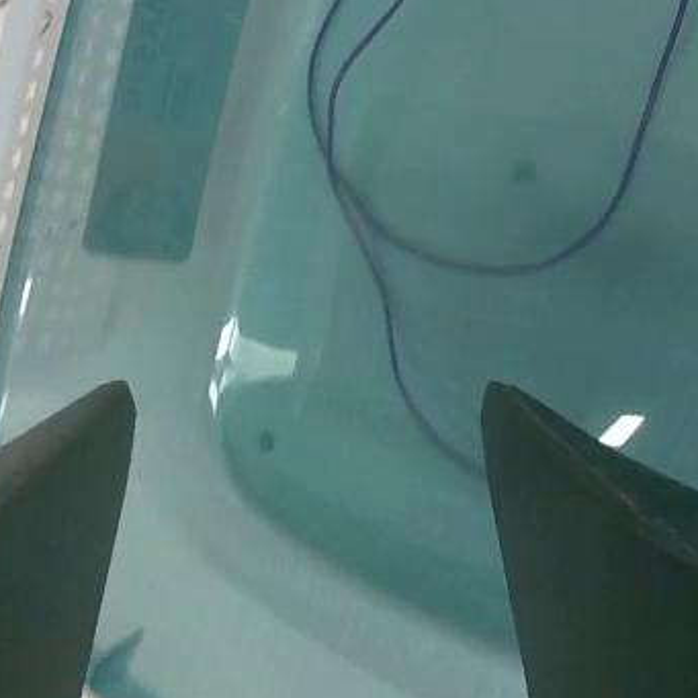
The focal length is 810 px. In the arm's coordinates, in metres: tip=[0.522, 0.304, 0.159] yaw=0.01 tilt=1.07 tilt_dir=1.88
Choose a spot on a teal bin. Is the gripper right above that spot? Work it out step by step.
Teal bin: pixel (568, 111)
Spot straight below the gripper: (513, 395)
Offset right in the image ≈ 0.022 m
Offset up in the image ≈ 0.094 m
Image right, in the arm's axes = (cos(yaw), sin(yaw)) = (cos(0.01), sin(0.01)) = (1.000, 0.010)
Image up, in the arm's axes = (-sin(yaw), cos(yaw)) = (-0.010, 1.000)
Move = offset right * image right + offset up * image up = 0.022 * (1.000, 0.010) + 0.094 * (-0.010, 1.000) = (0.021, 0.094) m
Goal = tip + move = (0.522, 0.304) + (0.021, 0.094) = (0.543, 0.398) m
Length of the move = sqrt(0.021^2 + 0.094^2) = 0.096 m
Lined up (within 0.02 m)? 0.096 >= 0.02, so no
